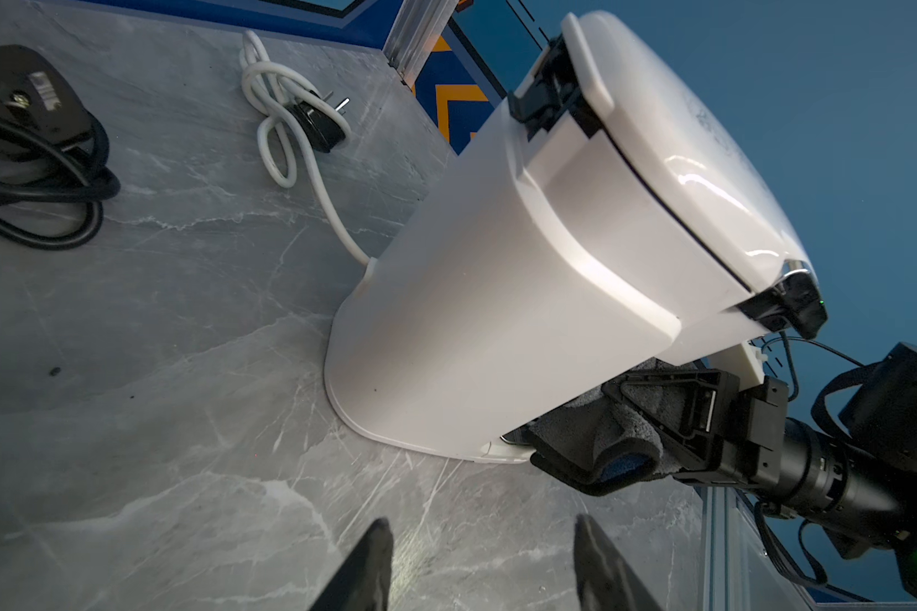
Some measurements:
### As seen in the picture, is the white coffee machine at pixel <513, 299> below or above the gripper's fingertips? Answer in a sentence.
The white coffee machine at pixel <513, 299> appears above the gripper's fingertips in the picture.

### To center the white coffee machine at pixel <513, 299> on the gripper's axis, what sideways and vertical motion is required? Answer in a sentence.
Move 1.1 cm right and 2.8 cm up.

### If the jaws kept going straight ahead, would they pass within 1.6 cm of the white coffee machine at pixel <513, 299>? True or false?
False

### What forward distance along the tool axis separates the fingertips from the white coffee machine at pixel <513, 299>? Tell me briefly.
About 8.0 cm along the axis.

